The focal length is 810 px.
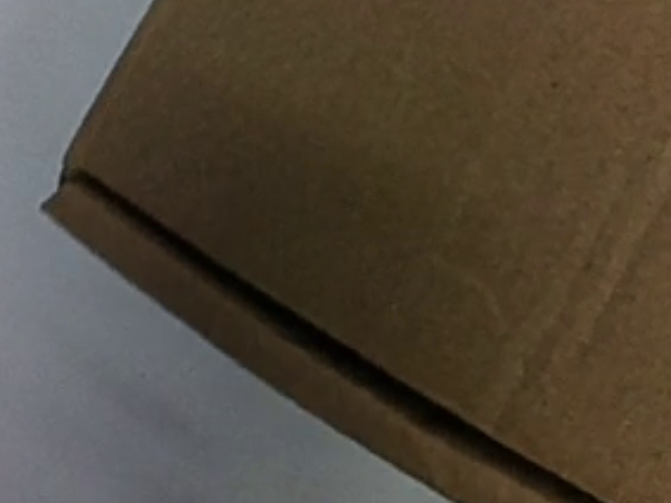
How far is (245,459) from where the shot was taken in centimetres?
15.0

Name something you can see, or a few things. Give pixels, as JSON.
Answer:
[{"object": "paper box", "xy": [636, 100]}]

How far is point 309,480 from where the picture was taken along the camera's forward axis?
5.73 inches

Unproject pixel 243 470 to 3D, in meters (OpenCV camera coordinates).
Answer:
(-0.018, 0.042, 0.150)

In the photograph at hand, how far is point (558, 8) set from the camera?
0.072 meters

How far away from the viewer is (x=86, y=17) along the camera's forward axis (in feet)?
0.588

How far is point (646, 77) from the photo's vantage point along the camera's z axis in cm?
6.8

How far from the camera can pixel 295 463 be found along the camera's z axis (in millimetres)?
147

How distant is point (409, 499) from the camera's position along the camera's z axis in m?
0.139

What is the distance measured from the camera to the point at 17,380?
0.566 feet

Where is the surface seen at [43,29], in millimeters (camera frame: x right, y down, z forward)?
(-72, -53, 184)
